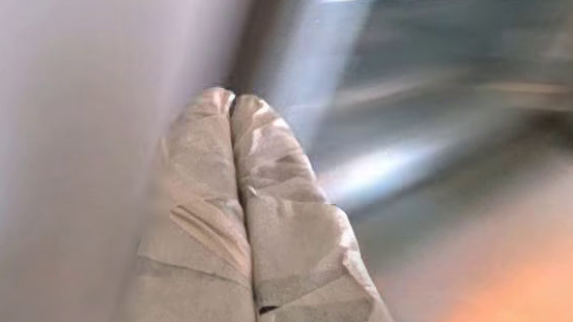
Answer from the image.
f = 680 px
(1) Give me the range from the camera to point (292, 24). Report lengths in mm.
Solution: 371 mm
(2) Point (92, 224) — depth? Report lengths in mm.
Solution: 391 mm
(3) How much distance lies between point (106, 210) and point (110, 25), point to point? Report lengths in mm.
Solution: 125 mm
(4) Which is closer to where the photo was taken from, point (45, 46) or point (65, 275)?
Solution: point (45, 46)
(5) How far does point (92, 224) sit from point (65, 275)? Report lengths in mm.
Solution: 44 mm
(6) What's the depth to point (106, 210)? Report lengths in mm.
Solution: 391 mm
